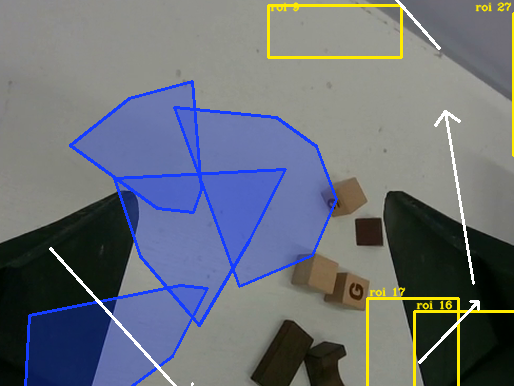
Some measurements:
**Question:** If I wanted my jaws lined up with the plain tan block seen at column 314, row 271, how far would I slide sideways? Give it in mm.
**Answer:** 41 right

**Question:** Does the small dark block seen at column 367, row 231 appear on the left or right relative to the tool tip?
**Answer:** right

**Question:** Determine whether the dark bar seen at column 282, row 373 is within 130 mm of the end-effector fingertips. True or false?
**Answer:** False.

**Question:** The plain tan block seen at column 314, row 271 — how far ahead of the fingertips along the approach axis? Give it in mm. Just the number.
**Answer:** 92

